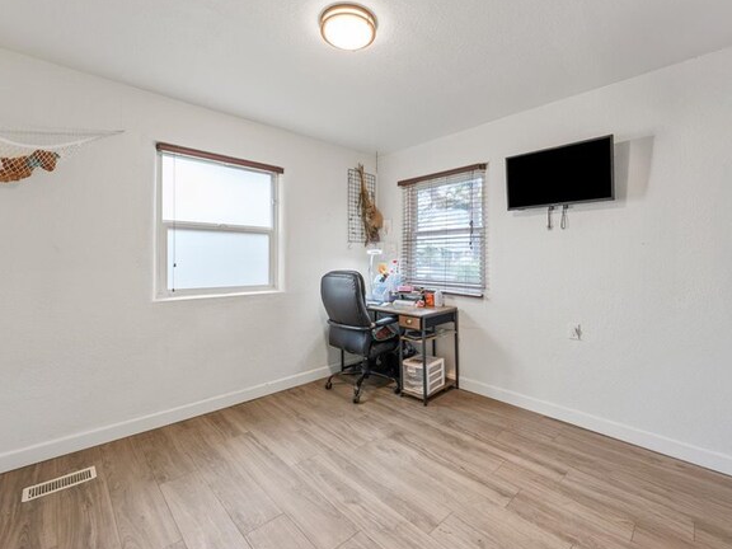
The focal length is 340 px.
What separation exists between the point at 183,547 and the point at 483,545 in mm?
1283

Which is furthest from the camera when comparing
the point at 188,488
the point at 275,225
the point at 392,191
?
the point at 392,191

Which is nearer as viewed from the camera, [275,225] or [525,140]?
[525,140]

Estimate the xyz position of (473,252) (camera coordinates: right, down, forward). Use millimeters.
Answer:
(995, -210, 3092)

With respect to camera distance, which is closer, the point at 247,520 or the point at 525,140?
the point at 247,520

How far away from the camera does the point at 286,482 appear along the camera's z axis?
1.90 m

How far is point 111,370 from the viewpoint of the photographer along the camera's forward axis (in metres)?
2.35

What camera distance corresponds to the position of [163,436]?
242cm

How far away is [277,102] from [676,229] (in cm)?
284

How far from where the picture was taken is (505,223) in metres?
2.85

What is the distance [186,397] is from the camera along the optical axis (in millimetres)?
2670

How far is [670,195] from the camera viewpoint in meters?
2.03

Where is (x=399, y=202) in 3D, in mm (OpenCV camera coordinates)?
(376, -797, 3709)

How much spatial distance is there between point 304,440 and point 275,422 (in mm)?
365

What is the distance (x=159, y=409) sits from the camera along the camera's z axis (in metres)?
2.55

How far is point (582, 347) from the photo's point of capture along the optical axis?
2430mm

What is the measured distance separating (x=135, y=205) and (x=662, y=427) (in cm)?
379

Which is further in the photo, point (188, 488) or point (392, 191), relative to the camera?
point (392, 191)

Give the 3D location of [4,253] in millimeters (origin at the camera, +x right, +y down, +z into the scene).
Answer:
(-2068, -124, 2004)

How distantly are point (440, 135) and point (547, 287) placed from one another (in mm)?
1740

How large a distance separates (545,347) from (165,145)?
326 centimetres

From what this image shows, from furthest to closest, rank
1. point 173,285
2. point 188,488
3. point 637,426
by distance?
point 173,285 > point 637,426 > point 188,488

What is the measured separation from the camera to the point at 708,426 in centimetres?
195
